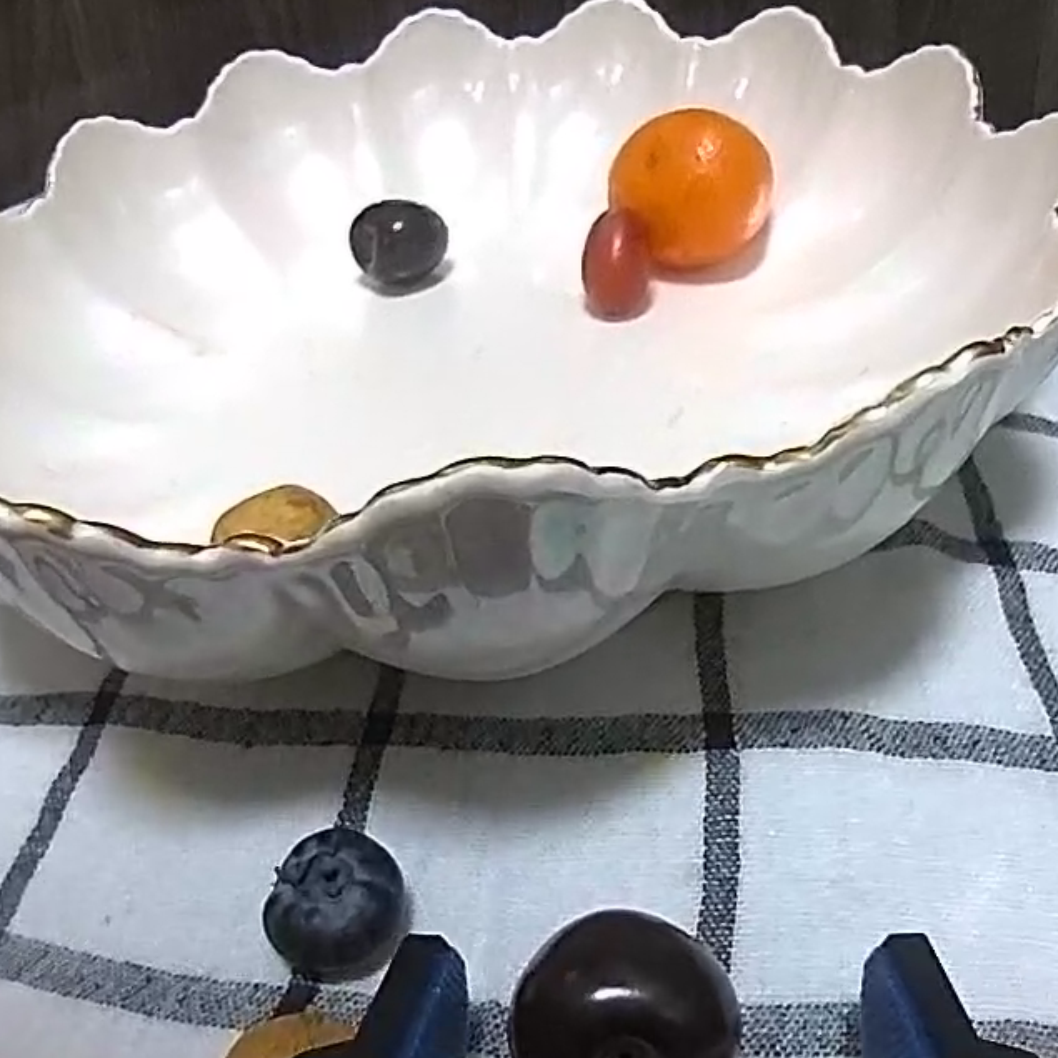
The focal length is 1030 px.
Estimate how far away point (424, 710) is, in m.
0.178
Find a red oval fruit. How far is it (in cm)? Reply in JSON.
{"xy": [615, 252], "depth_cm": 24.5}
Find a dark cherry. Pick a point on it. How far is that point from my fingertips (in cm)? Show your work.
Where the fingertips would meet: at (670, 965), depth ≈ 12.9 cm
Dark cherry: at (625, 1018), depth ≈ 11.7 cm
Forward = object depth − fingertip depth = 11.7 − 12.9 = -1.2 cm
Right of the fingertips ≈ -0.5 cm
Down from the fingertips ≈ 0.3 cm
Total distance = √(forward² + right² + down²) = √((-1.2)² + (-0.5)² + 0.3²) = 1.3 cm
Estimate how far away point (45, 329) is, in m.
0.227
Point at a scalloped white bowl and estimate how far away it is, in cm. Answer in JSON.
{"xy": [134, 349], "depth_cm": 24.8}
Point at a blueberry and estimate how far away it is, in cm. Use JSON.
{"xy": [337, 905], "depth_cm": 13.7}
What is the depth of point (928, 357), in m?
0.211
